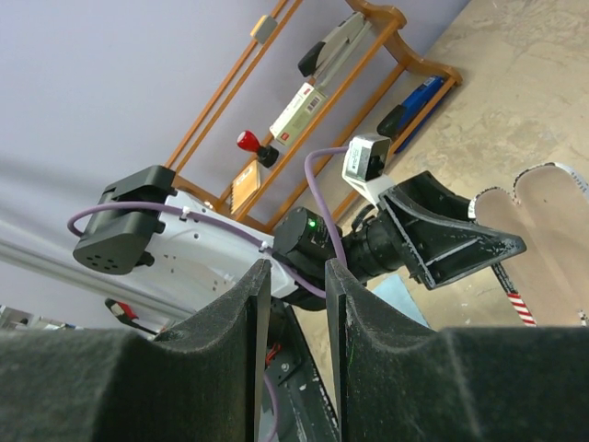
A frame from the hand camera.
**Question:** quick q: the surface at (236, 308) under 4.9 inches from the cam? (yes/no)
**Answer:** yes

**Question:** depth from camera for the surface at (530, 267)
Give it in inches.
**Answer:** Depth: 12.1 inches.

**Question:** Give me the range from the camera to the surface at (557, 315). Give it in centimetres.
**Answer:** It's 30.2 centimetres away.

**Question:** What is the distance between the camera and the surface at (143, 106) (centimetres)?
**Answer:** Looks like 69.9 centimetres.

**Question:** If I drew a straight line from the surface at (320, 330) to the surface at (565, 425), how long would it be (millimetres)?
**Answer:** Around 614 millimetres, point to point.

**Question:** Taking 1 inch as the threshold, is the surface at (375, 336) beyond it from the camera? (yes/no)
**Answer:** yes

